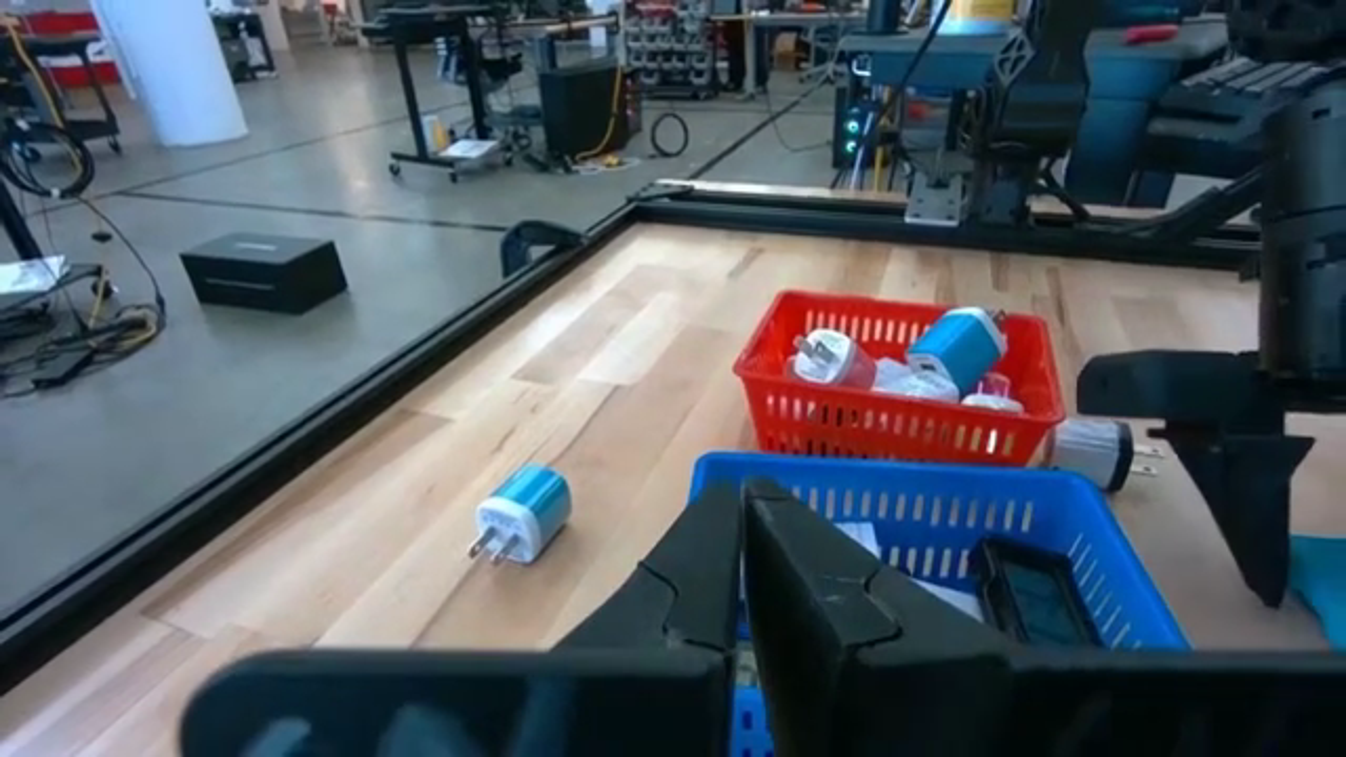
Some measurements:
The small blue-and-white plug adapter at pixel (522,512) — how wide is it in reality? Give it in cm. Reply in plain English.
The estimated width of the small blue-and-white plug adapter at pixel (522,512) is 4.7 centimetres.
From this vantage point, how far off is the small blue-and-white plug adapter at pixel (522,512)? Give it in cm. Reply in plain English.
The depth of the small blue-and-white plug adapter at pixel (522,512) is 30.0 centimetres.
